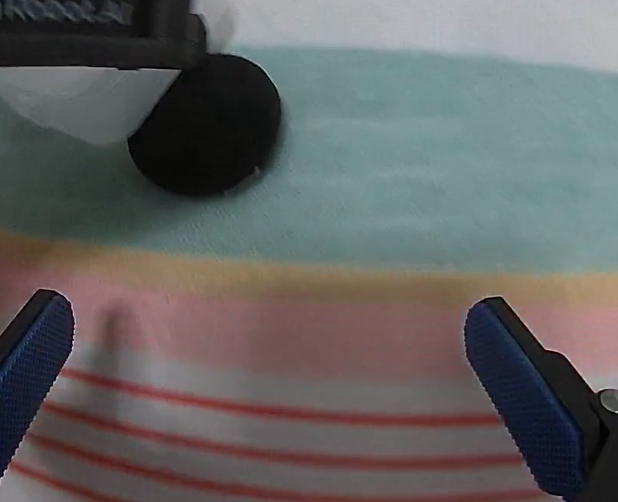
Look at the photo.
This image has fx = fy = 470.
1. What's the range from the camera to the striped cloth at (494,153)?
Around 14.9 cm.
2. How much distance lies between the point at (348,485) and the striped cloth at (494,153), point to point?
Around 11.2 cm.
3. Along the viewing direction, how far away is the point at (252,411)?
Around 12.6 cm.
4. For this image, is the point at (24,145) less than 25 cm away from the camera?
Yes.
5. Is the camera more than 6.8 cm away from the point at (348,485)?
Yes.
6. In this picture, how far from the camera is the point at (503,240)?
Around 13.9 cm.
